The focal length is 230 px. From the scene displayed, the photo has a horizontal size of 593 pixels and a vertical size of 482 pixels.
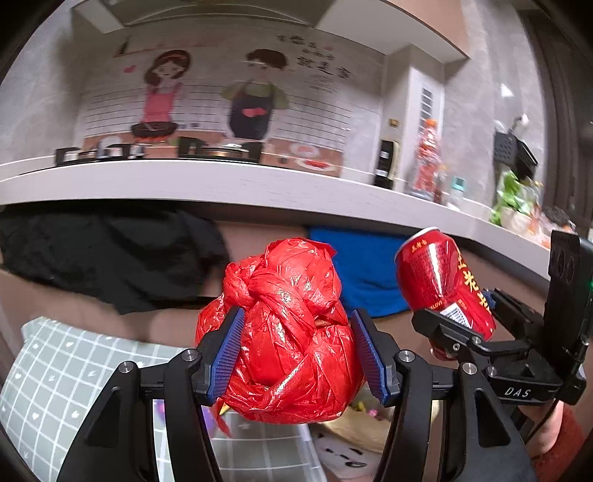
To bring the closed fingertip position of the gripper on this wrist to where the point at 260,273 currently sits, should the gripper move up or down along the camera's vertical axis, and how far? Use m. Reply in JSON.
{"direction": "up", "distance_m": 0.023}

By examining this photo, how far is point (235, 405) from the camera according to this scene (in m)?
0.09

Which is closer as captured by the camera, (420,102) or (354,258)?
(354,258)

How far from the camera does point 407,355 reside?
0.07m

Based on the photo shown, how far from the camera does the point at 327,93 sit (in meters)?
0.77

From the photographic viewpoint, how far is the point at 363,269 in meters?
0.39

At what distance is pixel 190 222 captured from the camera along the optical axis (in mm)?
284

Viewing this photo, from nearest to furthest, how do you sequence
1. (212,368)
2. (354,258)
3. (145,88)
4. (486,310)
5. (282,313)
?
(212,368), (282,313), (486,310), (354,258), (145,88)

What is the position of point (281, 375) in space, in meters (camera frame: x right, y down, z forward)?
(-0.007, 0.054, 0.088)

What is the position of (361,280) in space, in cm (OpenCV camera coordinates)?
(11.4, 5.4, 39.5)

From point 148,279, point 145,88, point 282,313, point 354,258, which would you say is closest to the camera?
point 282,313

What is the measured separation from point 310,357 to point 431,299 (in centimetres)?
10.3

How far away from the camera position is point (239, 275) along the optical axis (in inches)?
4.71

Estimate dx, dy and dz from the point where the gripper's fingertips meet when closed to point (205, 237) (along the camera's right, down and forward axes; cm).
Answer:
(-12.6, -5.3, 16.4)

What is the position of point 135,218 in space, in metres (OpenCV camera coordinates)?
(-0.237, -0.046, 0.270)

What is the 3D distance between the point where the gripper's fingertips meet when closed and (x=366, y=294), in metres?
0.31

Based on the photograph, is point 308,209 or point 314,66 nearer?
point 308,209

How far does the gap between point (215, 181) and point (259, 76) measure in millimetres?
717

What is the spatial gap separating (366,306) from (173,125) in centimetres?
88.6

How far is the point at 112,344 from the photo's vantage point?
311mm

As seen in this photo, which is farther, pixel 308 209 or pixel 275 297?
pixel 308 209

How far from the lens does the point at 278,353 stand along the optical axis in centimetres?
9.1

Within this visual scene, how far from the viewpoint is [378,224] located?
372 millimetres

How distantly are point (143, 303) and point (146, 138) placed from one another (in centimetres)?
71.5

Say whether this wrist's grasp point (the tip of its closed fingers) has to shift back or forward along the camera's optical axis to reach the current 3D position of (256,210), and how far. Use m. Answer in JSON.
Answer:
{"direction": "forward", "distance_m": 0.189}

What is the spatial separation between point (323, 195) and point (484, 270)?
1.377ft

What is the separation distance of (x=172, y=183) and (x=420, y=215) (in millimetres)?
398
